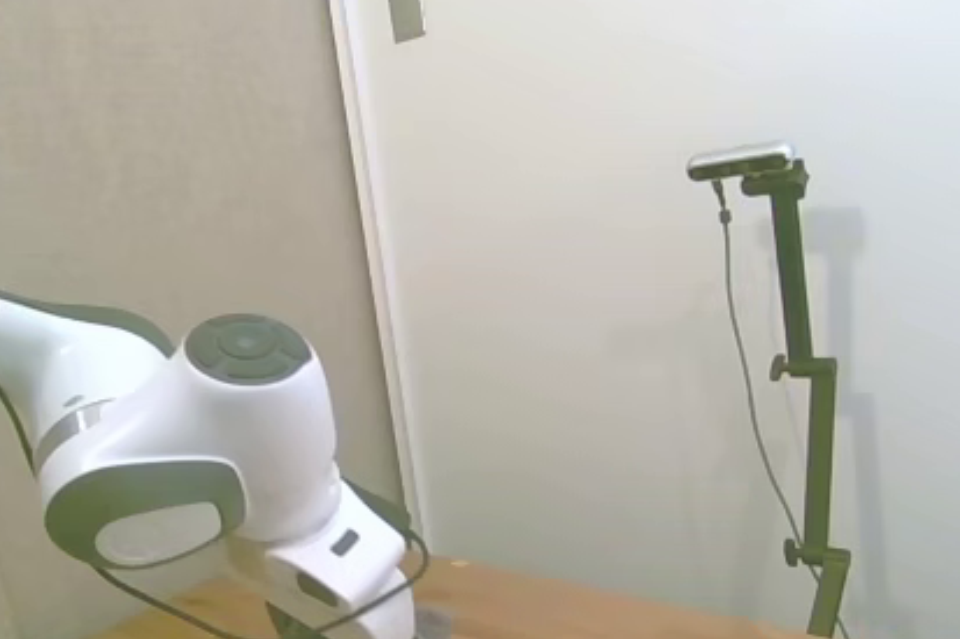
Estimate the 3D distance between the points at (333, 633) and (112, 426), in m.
0.24
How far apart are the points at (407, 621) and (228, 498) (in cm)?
17.8
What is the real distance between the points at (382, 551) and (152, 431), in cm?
17.6
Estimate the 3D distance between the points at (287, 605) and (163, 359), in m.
0.21
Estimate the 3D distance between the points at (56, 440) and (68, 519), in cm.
4.8
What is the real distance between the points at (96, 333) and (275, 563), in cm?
18.1
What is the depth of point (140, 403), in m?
0.50
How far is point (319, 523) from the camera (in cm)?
58.3
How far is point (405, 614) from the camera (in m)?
0.63
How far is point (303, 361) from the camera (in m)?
0.51
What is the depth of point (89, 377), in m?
0.54
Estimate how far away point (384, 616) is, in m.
0.61
